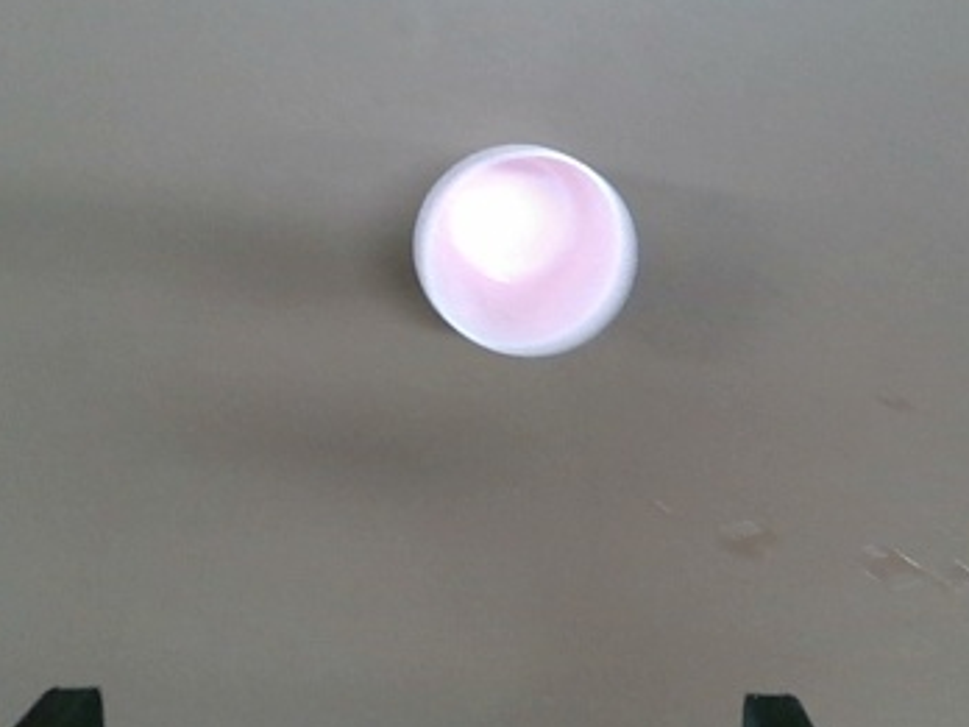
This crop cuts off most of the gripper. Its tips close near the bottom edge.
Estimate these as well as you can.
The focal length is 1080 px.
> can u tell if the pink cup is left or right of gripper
right
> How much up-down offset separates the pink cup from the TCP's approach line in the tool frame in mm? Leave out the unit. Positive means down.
-68
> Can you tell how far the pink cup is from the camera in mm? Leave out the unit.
443
